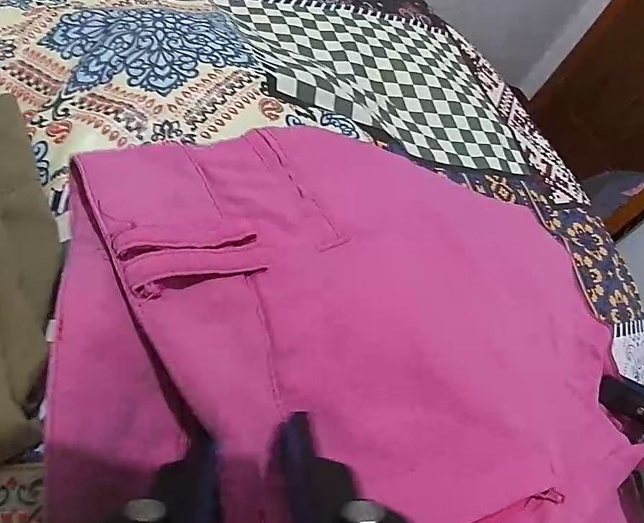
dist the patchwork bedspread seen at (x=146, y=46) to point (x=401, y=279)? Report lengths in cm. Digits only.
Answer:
18.6
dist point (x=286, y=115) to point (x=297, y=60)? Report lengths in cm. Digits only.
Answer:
8.2
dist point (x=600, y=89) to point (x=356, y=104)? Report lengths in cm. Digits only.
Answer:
199.8
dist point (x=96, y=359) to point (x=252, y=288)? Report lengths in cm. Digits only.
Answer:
5.1
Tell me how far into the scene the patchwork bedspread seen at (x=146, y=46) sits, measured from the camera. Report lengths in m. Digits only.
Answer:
0.215
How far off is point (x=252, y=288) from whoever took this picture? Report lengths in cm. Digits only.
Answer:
13.3
